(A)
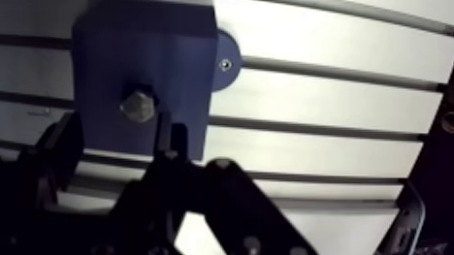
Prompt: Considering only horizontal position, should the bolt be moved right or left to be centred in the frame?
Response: right

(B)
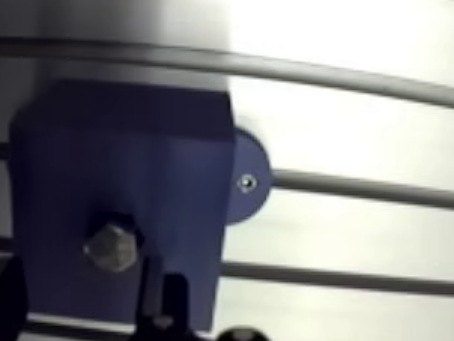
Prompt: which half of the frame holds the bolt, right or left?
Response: left

